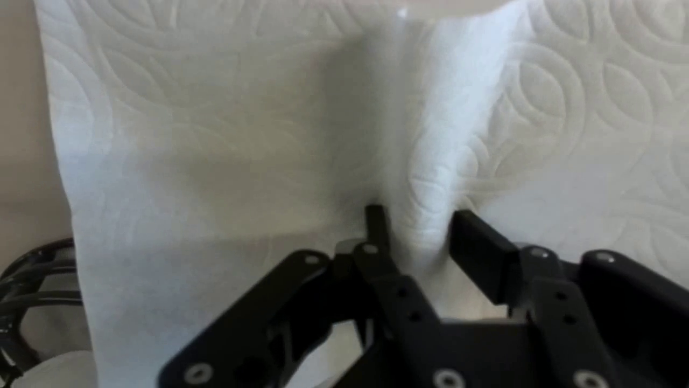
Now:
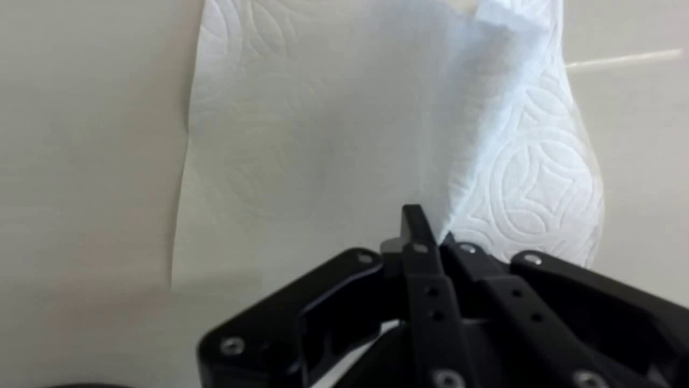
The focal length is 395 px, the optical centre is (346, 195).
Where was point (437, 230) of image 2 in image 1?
moved
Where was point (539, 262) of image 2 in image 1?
on the gripper
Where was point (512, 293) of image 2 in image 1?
on the gripper
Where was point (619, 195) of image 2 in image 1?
out of view
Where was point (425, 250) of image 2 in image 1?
on the gripper
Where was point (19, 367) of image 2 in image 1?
[58, 206]
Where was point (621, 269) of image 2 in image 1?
out of view
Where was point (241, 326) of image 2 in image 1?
on the gripper
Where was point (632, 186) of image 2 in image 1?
out of view
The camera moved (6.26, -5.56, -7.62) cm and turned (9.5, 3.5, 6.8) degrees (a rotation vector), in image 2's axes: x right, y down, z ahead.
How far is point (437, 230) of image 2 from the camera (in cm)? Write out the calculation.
In image 1: it moved, so can't triangulate
Estimated depth: about 14.6 cm
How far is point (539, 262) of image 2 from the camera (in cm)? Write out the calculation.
In image 1: it moves with the camera, so can't triangulate
Estimated depth: about 11.8 cm
